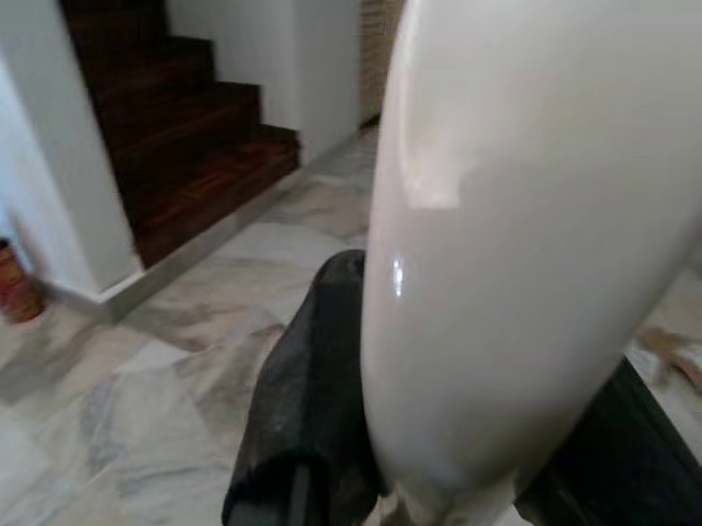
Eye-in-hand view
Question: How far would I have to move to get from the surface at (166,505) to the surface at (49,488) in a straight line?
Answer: About 24cm

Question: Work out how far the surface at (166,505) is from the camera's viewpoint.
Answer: About 84cm

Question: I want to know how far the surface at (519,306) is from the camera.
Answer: About 6cm

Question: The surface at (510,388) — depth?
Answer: About 7cm

